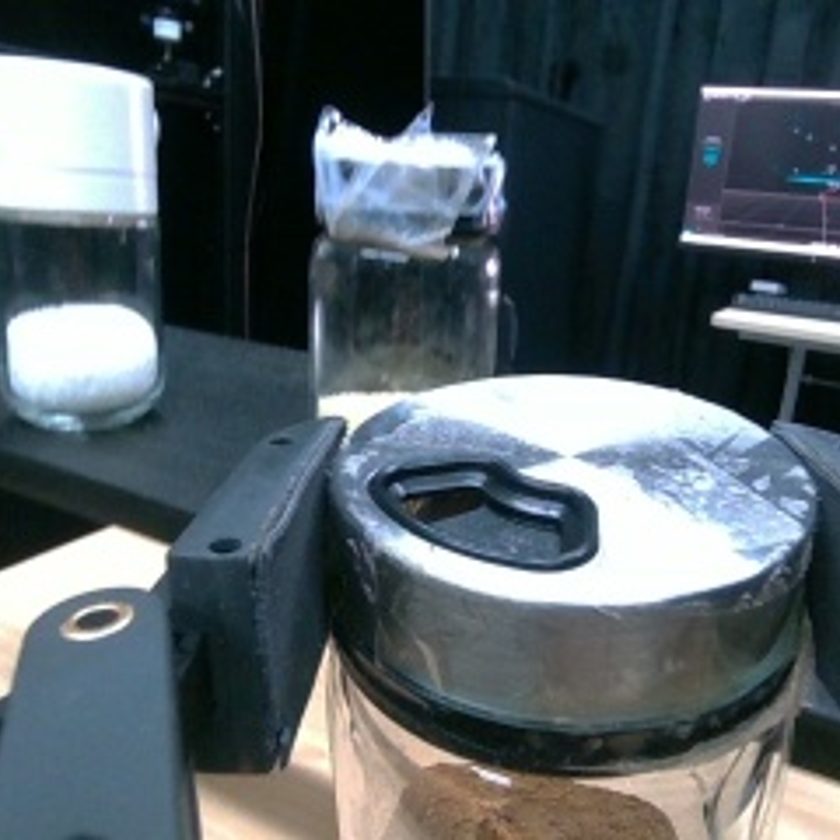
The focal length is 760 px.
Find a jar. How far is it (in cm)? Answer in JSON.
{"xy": [575, 516], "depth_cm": 7.9}
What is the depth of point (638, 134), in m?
2.070
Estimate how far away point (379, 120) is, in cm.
144.7
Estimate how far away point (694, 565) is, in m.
0.071
